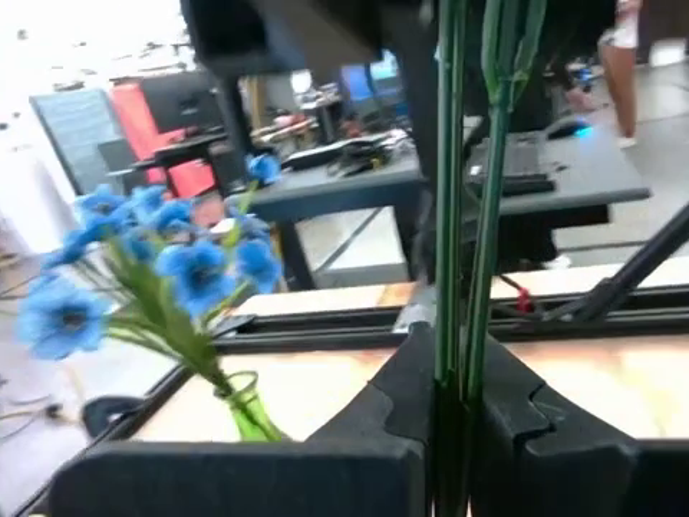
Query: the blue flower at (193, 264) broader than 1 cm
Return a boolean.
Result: True
